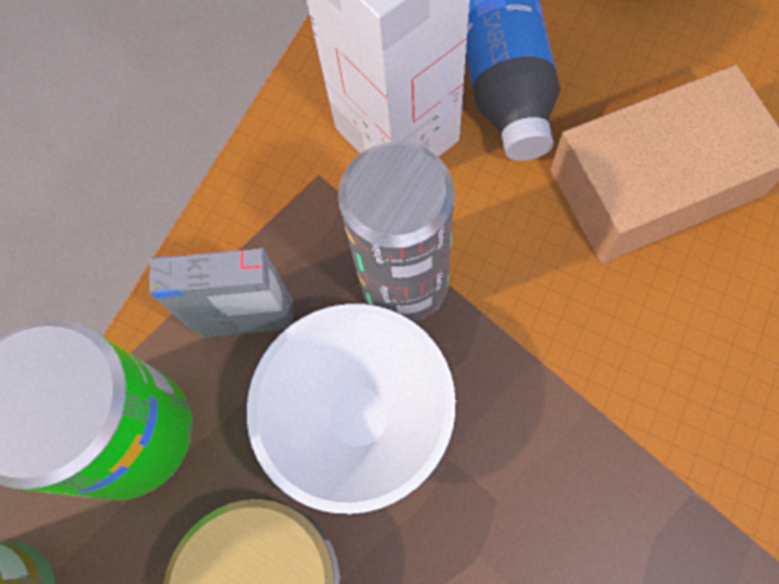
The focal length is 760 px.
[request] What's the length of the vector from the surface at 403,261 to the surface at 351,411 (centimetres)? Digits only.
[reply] 12.5
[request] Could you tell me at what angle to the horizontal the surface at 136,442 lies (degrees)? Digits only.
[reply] 90
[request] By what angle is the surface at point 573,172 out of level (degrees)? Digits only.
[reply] 90
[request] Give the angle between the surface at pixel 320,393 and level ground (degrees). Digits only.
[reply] 53
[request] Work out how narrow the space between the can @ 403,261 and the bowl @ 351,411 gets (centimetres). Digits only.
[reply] 0.5
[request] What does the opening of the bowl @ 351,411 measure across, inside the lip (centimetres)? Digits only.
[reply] 9.8
